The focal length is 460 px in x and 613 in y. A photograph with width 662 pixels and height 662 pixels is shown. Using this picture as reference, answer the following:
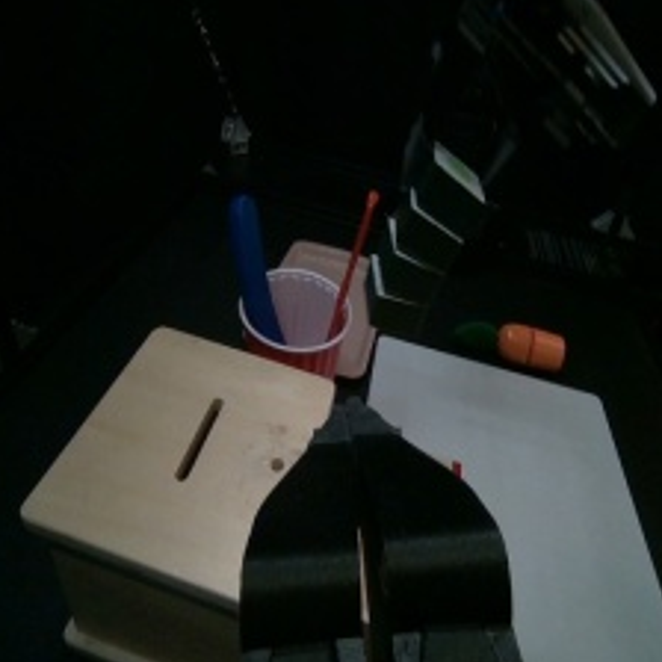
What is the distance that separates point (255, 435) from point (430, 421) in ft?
0.717

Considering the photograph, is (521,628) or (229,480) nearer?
(229,480)

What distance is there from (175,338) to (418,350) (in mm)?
282

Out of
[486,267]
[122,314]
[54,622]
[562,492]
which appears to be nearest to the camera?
[54,622]

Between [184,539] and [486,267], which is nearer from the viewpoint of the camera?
[184,539]

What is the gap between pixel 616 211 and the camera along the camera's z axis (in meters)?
0.762

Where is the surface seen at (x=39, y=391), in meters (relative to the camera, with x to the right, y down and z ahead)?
(-0.281, 0.044, 0.438)

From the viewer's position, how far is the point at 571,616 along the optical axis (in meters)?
0.334

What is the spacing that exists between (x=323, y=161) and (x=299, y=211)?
14.0 cm

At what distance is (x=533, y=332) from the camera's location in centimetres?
52.4

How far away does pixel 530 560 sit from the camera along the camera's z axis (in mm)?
360

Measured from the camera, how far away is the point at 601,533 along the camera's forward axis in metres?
0.388

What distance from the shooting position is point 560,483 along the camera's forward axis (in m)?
0.420

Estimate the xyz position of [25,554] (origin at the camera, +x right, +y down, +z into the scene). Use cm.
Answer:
(-22.8, 12.4, 33.4)

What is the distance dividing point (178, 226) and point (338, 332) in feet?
1.212

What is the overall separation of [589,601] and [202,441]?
309 millimetres

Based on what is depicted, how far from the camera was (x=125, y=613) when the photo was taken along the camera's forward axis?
10.43 inches

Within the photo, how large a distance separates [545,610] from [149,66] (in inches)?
25.41

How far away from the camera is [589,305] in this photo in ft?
2.124

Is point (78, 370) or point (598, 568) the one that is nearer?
point (598, 568)

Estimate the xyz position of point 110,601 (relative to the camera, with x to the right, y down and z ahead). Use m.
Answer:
(-0.130, 0.119, 0.263)

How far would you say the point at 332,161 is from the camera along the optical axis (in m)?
0.840

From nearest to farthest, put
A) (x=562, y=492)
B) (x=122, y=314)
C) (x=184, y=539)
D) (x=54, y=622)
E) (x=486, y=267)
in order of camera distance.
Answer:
(x=184, y=539), (x=54, y=622), (x=562, y=492), (x=122, y=314), (x=486, y=267)
